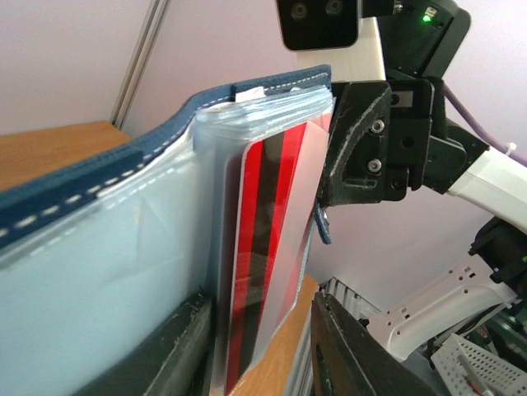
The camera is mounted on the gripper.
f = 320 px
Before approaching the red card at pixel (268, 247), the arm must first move 1 millimetre to the right and 19 millimetres up.
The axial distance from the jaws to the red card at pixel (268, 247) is 5 millimetres.
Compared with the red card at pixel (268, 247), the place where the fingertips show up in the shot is lower.
